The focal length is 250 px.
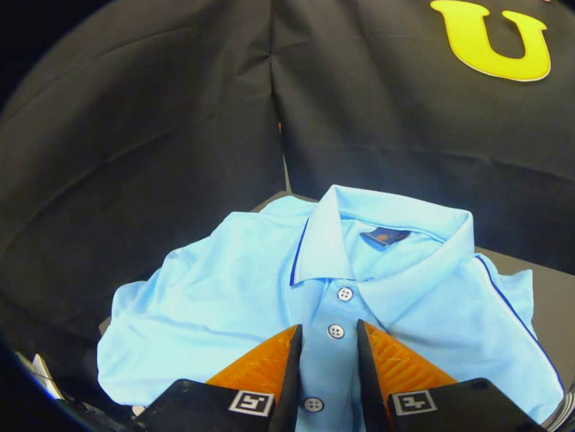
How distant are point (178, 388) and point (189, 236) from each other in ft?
2.086

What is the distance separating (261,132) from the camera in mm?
654

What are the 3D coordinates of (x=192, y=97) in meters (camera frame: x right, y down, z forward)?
(-0.257, -0.342, 0.525)

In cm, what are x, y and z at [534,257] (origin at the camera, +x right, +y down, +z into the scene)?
(74.3, 13.2, 45.7)

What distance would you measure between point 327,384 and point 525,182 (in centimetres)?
70.6

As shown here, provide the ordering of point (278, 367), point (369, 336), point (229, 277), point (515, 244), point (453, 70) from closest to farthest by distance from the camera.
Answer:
point (278, 367) < point (369, 336) < point (229, 277) < point (453, 70) < point (515, 244)

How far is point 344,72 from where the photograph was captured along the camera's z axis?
540mm

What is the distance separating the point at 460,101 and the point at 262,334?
67.8cm

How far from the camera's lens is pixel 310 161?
71.8 cm

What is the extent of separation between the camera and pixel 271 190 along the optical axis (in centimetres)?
73.4

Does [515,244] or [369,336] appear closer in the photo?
[369,336]

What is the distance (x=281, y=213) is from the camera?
0.285 meters

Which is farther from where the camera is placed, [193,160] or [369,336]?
[193,160]

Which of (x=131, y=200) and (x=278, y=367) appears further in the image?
(x=131, y=200)

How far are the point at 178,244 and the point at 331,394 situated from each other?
64.3cm

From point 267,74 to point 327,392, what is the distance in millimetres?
758

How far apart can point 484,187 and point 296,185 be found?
1.869 feet

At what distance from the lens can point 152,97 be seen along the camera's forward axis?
1.536ft

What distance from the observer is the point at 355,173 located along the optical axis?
69.2 cm

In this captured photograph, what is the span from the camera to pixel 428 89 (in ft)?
1.555

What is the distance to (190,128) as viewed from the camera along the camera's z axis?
1.824ft

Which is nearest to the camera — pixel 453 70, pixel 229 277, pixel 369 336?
pixel 369 336

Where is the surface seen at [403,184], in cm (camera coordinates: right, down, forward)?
(32.7, -10.9, 64.7)
